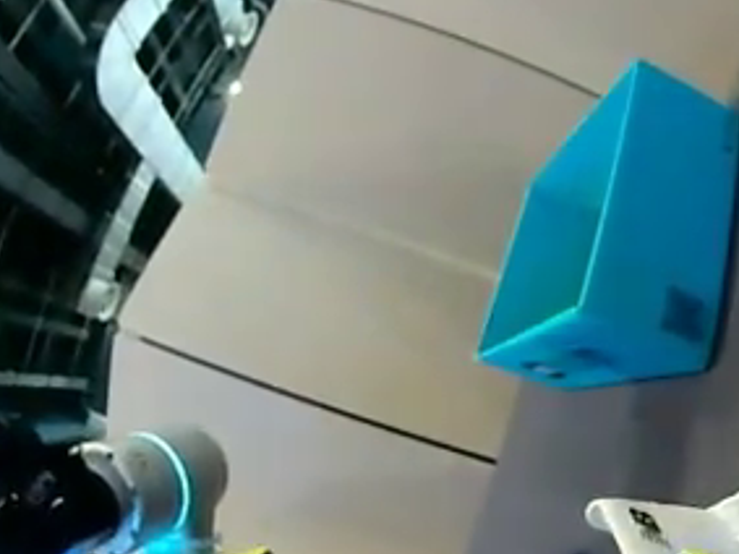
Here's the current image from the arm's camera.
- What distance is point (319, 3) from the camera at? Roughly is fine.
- 77 in
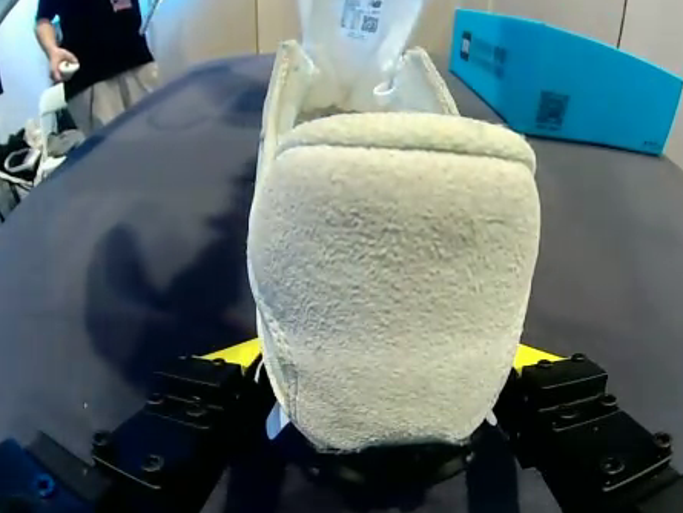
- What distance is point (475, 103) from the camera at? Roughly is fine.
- 16 in
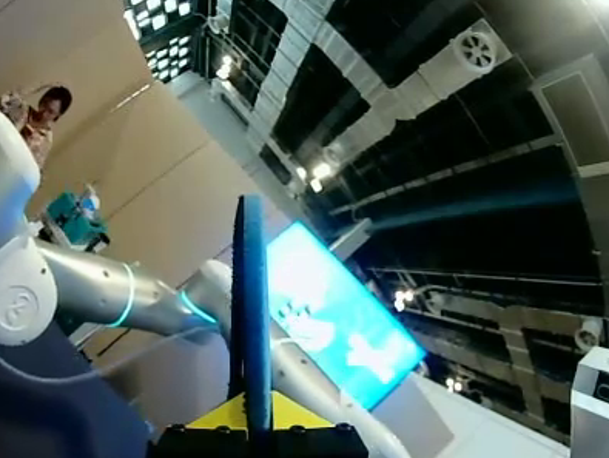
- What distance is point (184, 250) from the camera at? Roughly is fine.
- 83 in
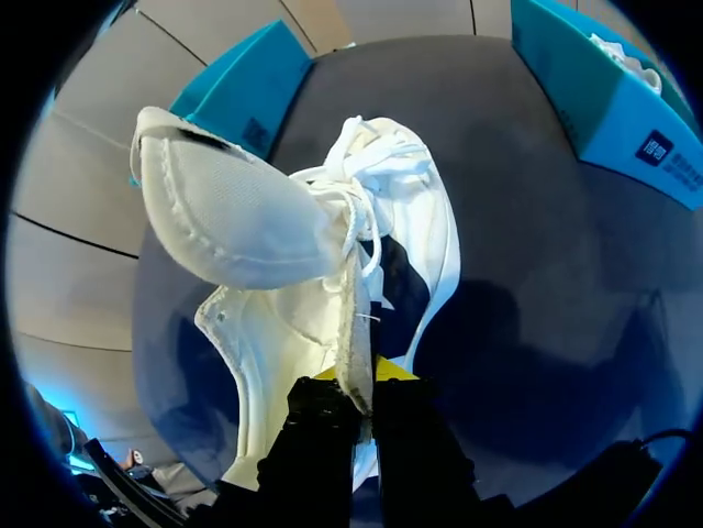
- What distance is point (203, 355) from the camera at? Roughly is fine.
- 11 in
